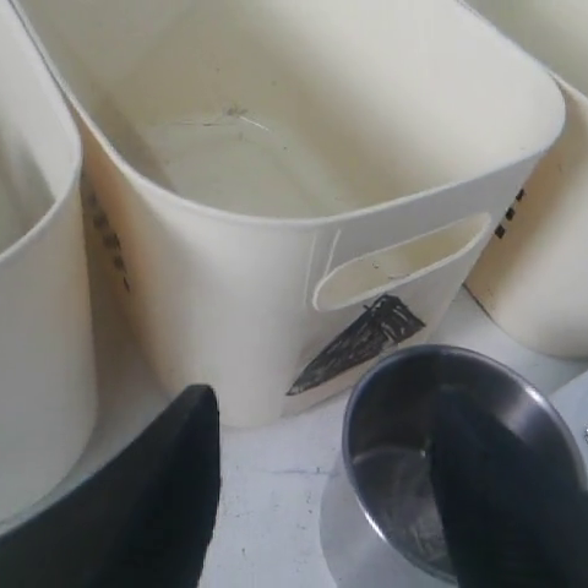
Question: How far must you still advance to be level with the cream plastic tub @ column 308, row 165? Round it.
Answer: 31 centimetres

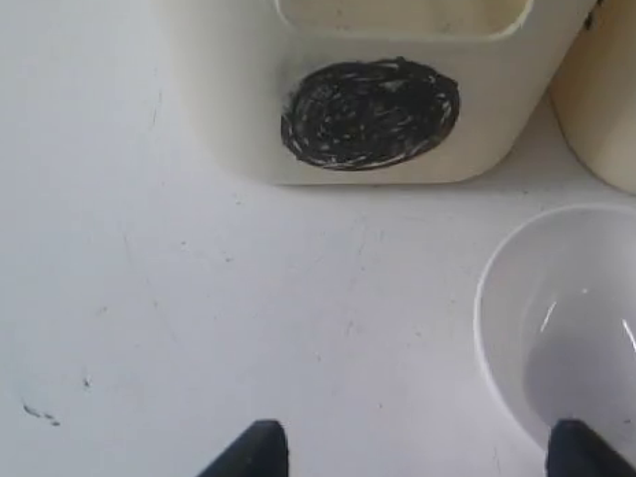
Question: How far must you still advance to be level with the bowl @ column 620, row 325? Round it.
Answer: 17 centimetres

